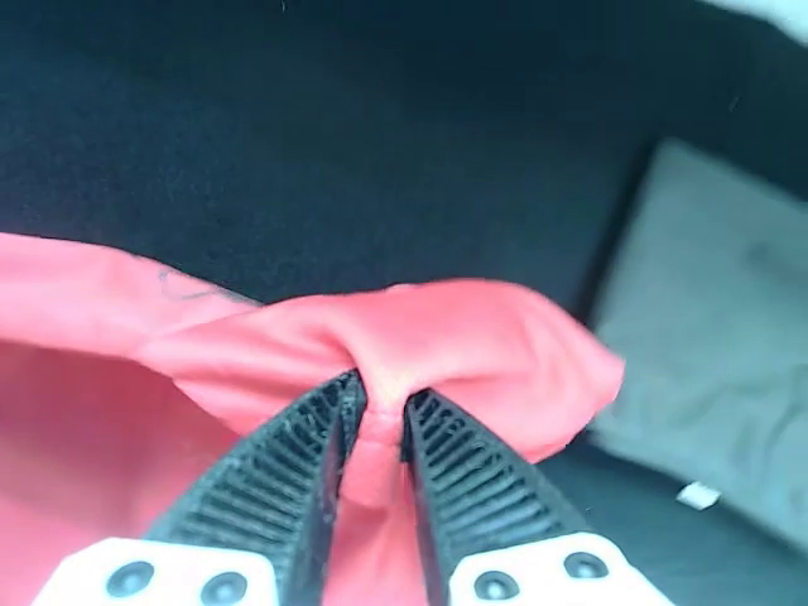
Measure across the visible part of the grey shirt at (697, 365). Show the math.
Actual size ≈ 18.1 cm
Edges: (697, 149), (697, 506)
Size in the image = 506 − 149 = 357 px
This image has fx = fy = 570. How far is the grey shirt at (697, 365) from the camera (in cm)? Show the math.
Depth = focal length × actual size / size in the image = 570 × 18.1 / 357 = 28.9 cm
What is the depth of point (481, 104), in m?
0.298
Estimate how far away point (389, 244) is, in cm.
28.9
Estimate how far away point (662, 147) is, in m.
0.299
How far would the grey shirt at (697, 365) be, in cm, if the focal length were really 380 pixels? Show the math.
Depth = focal length × actual size / size in the image = 380 × 18.1 / 357 = 19.3 cm
